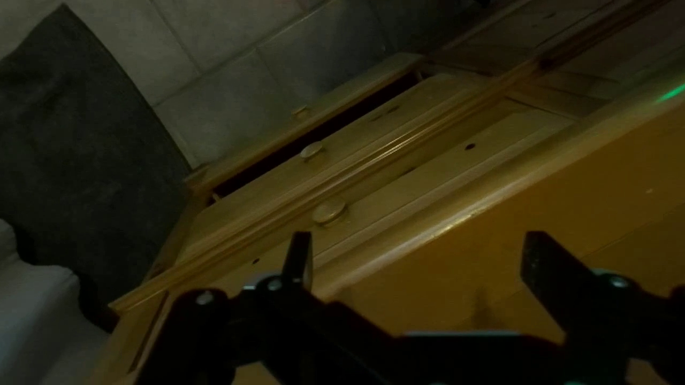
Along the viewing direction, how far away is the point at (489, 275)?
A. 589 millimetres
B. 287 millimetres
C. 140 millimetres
B
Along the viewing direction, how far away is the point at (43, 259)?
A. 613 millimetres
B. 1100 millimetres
B
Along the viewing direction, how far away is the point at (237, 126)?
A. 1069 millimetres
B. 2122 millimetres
A
